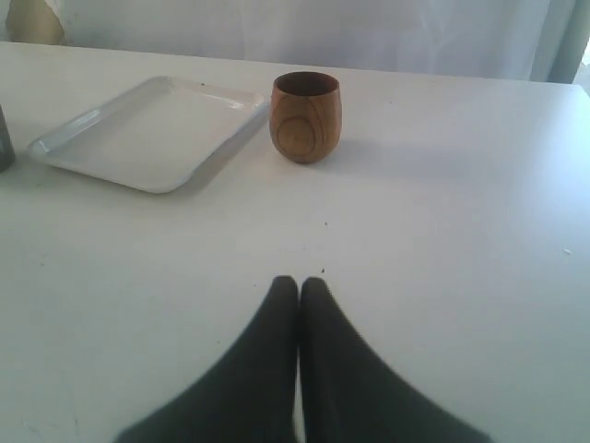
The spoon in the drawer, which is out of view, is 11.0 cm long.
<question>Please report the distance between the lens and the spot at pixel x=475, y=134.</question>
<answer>about 54.0 centimetres</answer>
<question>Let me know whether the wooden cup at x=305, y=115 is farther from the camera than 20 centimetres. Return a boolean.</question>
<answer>true</answer>
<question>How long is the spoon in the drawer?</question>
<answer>The spoon in the drawer is 11.0 cm long.</answer>
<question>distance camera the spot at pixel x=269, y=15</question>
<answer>about 74.3 centimetres</answer>
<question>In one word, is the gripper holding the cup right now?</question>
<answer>No</answer>
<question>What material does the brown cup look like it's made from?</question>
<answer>It appears to be made of wood.</answer>
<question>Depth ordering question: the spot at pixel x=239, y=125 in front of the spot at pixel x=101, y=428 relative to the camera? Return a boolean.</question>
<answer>false</answer>
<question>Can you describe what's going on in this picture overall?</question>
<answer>A pale, mostly bare tabletop holds a brown rounded cup beside a shallow light-coloured tray. Part of a dark object shows at the left edge, and the dark tips of a gripper reach in from the bottom of the view.</answer>
